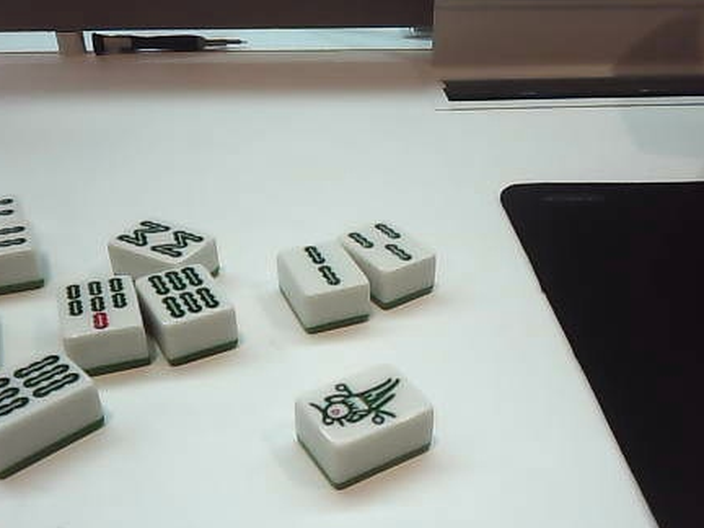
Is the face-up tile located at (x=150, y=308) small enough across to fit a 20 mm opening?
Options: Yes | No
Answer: No
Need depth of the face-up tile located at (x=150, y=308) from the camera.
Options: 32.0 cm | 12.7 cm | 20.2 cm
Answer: 32.0 cm
